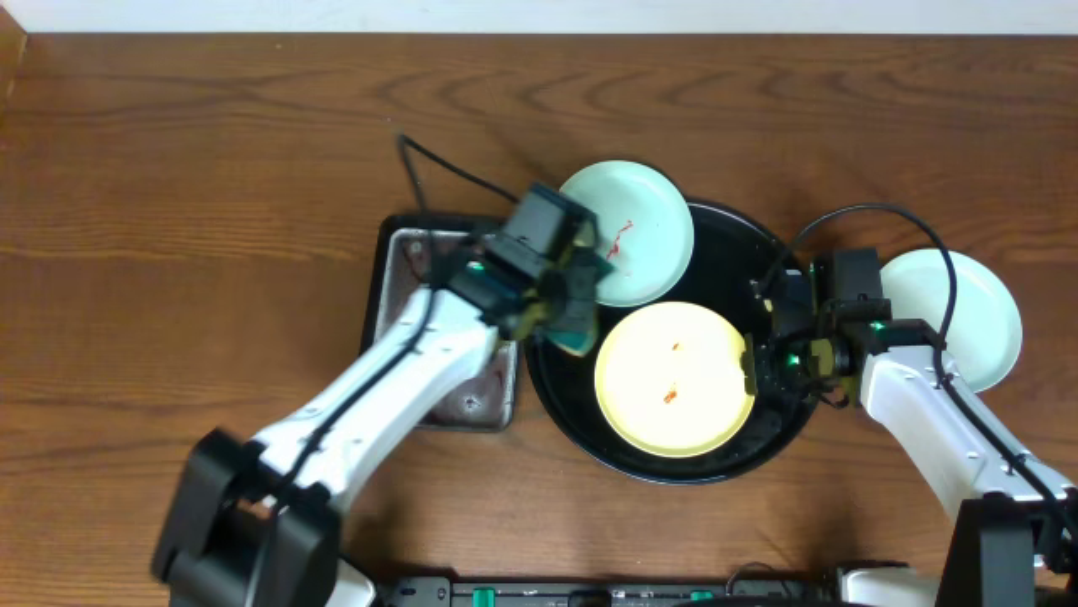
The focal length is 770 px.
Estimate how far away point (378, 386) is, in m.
0.485
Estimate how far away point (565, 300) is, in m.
0.703
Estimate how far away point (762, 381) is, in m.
0.786
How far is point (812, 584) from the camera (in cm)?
71.7
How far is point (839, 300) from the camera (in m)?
0.696
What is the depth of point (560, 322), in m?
0.731
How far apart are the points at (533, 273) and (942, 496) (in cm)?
32.9
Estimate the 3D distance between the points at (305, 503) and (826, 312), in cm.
50.1
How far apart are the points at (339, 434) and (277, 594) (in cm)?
9.3
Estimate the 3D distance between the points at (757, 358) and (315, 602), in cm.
49.6
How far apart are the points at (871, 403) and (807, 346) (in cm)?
15.0
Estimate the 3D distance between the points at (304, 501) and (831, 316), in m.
0.509
